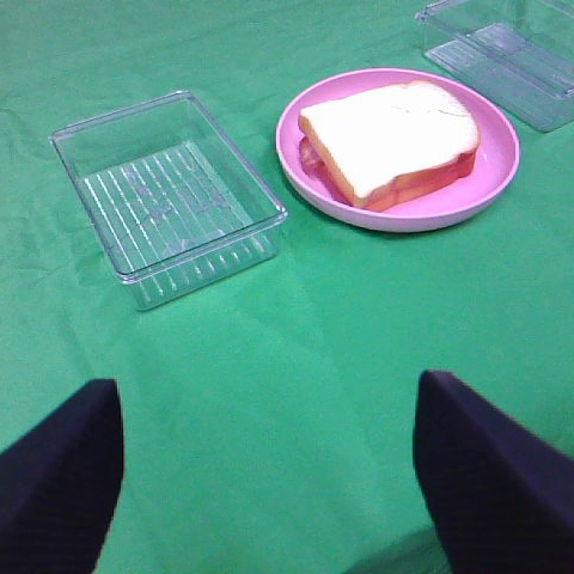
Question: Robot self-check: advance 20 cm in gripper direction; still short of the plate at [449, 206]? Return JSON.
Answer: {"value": true}

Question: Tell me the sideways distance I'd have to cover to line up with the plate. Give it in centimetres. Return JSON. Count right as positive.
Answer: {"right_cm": 16.2}

